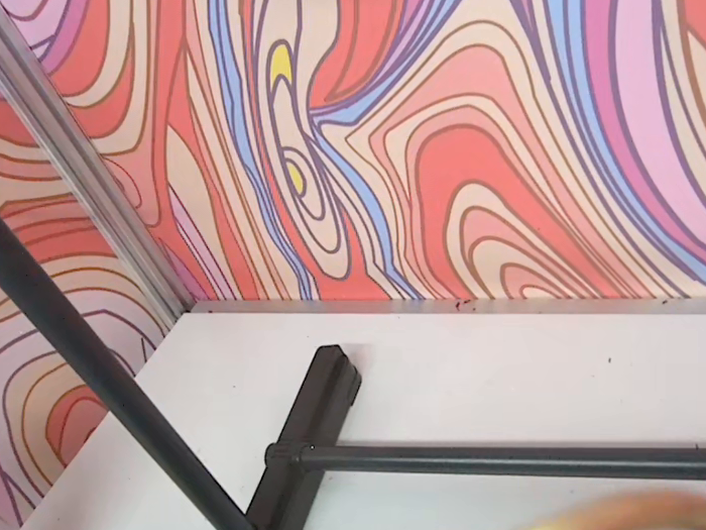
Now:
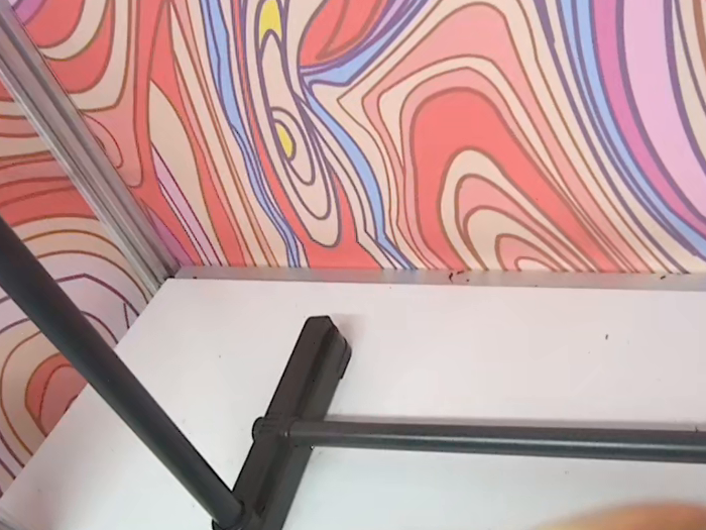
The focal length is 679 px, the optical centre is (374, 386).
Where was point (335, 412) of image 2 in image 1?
[345, 437]
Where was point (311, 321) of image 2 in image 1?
[321, 350]
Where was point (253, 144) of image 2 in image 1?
[266, 184]
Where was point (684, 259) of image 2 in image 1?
[684, 284]
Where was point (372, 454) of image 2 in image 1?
[383, 478]
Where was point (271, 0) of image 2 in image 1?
[282, 47]
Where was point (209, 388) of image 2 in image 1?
[223, 417]
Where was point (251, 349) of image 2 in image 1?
[264, 379]
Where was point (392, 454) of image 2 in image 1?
[401, 478]
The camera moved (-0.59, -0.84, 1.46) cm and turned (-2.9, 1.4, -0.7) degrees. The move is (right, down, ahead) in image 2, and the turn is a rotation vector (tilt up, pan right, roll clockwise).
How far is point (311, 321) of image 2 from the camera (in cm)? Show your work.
Same point in image 1: (321, 350)
Lens distortion: small
With the camera's turn undone = (321, 350) rotated by (2.9, -1.4, 0.7) degrees = (305, 315)
Shift in x = 305 - 311 = -6 px, too small to triangulate
Depth by eye ≈ 60.3 cm
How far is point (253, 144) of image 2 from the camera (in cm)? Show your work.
Same point in image 1: (266, 184)
Lens distortion: small, but non-square pixels can throw off triangulation
Depth by eye ≈ 67.2 cm
